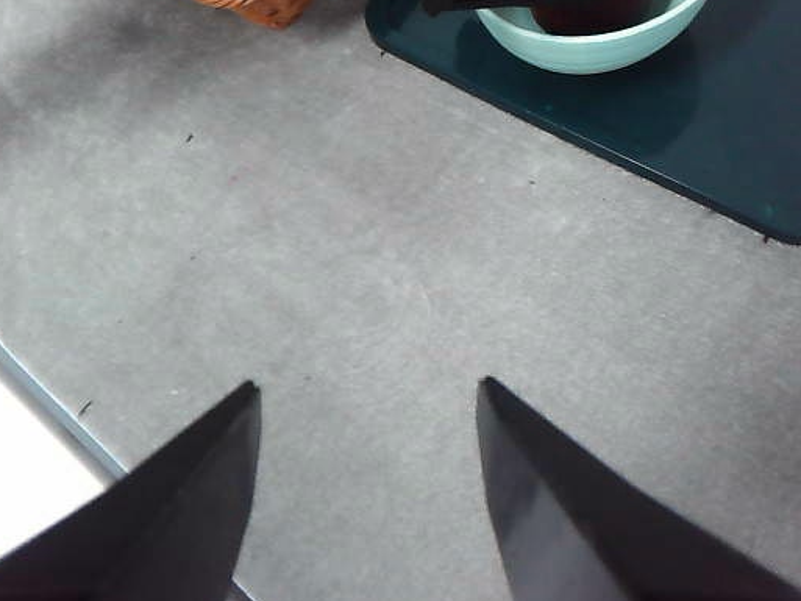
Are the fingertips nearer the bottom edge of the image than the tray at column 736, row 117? Yes.
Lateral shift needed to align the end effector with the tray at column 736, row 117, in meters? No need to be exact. Estimate: 0.17 m right.
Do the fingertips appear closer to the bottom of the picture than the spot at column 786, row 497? No.
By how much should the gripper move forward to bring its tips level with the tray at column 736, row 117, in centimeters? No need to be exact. 22 cm ahead.
